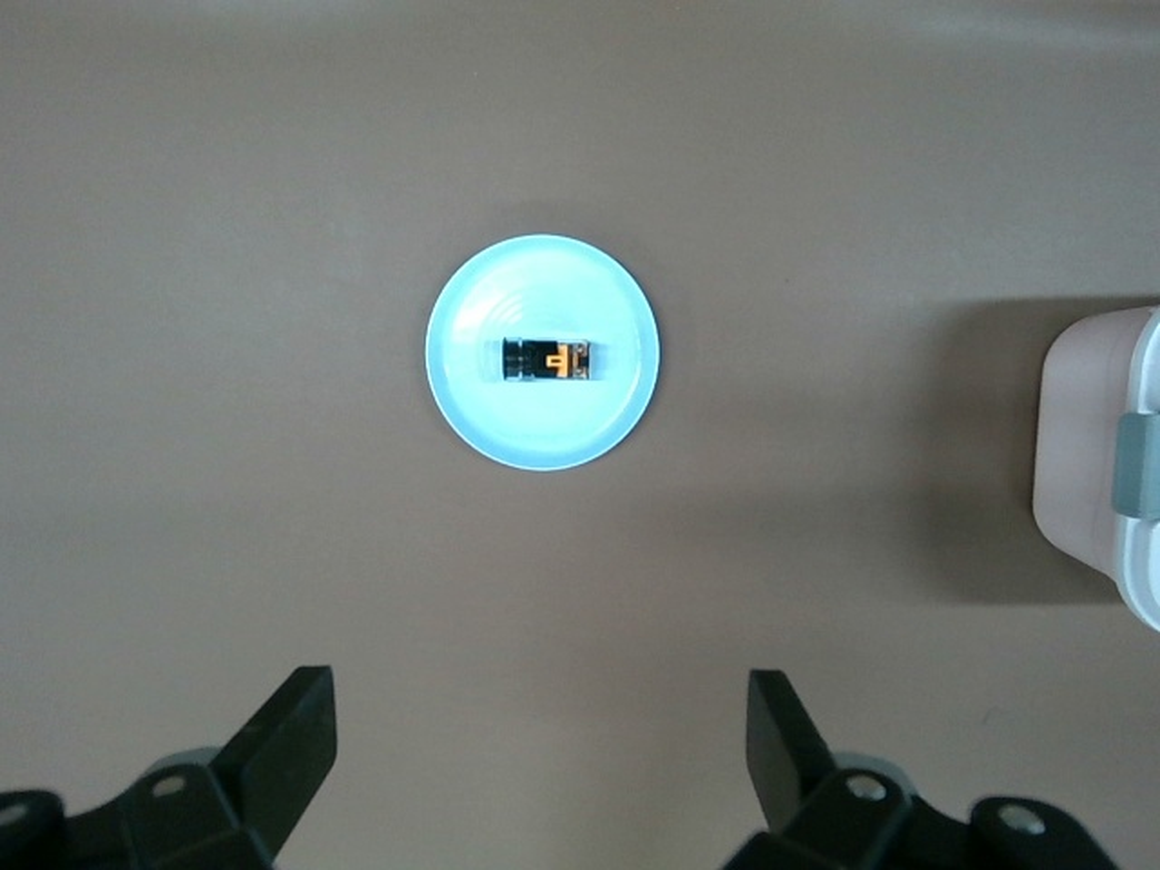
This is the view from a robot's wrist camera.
true width of the plate (centimetres): 18.7
depth to the plate (centimetres): 57.7
the switch camera distance (centimetres): 53.9
